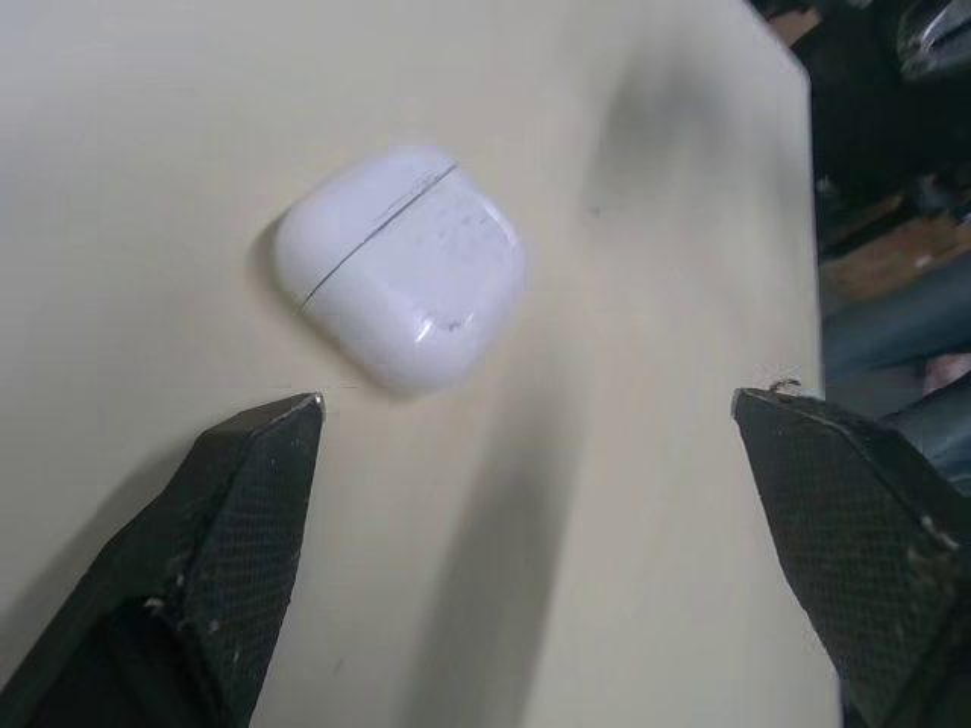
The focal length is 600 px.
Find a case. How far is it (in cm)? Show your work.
Position in the image: (404, 264)
Edge pixels: (325, 184), (486, 344)
Size in pixels = sqrt((486 - 325)^2 + (344 - 184)^2) = 227 px
True size: about 4.1 cm
Depth = focal length * true size / size in pixels = 600 * 4.1 / 227 = 10.8 cm
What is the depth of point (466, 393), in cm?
12.3
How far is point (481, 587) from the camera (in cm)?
10.8
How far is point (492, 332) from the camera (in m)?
0.116
